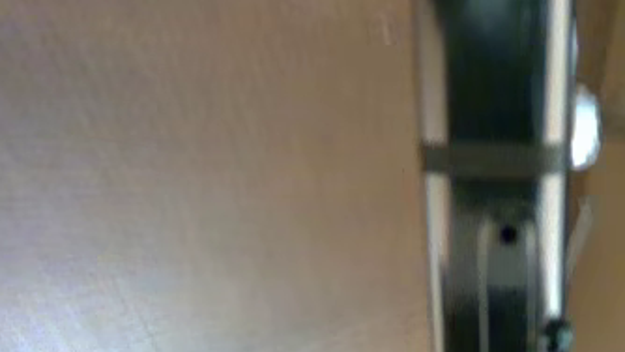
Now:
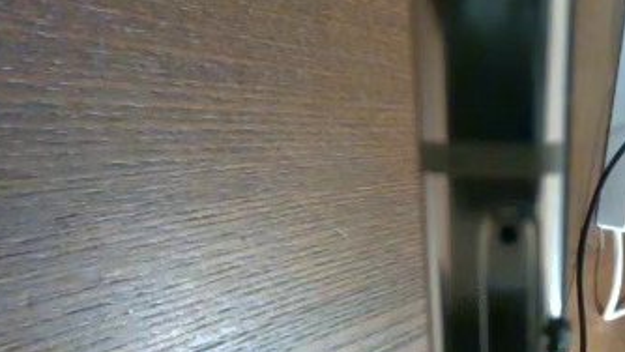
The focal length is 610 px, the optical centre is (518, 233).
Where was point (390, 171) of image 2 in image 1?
[265, 226]
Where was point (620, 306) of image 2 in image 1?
hidden
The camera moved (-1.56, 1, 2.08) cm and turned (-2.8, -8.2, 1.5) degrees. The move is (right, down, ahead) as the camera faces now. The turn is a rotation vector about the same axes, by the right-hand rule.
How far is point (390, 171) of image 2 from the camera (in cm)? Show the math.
Same point in image 1: (265, 226)
Lens distortion: small
Corrected for the turn = (265, 226) rotated by (2.8, 8.2, -1.5) degrees = (361, 202)
Shift in y = 202 - 171 = 31 px
Pixels from centre = 202 - 233 = -31 px
Depth = (focal length * move down - pixels from centre * move ahead) / shift = (610 * 1 - (-31) * 2.08) / 31 = (610 - (-64.48)) / 31 = 674.48 / 31 = 21.8 cm
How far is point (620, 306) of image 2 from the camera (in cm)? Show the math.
Same point in image 1: hidden, so can't triangulate
Estimated depth: about 64.3 cm
